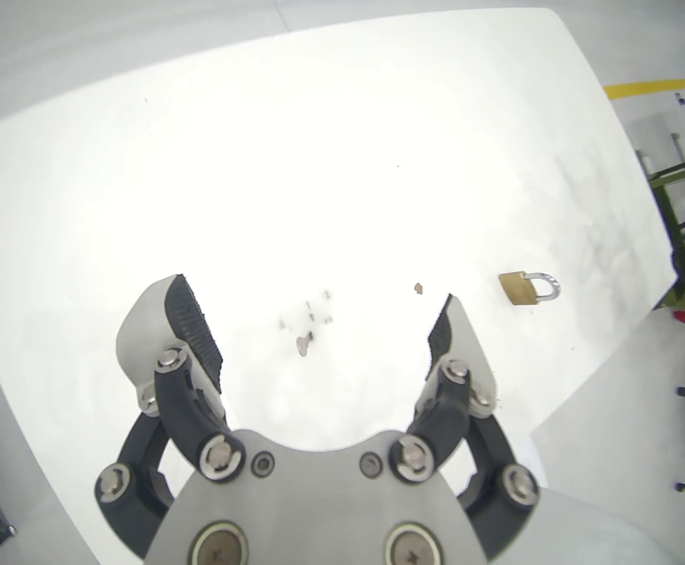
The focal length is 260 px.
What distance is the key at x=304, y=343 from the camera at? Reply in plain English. The distance from the camera to the key at x=304, y=343 is 10.3 inches.
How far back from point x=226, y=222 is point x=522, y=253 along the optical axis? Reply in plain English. Point x=522, y=253 is more remote from the camera than point x=226, y=222 by 3.3 inches.
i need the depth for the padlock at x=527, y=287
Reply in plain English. By my estimate, the padlock at x=527, y=287 is 11.7 inches from the camera.
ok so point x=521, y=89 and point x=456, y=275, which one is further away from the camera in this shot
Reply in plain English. Of the two, point x=521, y=89 and point x=456, y=275, the farther is point x=521, y=89.
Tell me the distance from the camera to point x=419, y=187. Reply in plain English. The range from the camera to point x=419, y=187 is 12.3 inches.
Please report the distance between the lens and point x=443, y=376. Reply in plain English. The distance from the camera to point x=443, y=376 comes out to 3.3 inches.
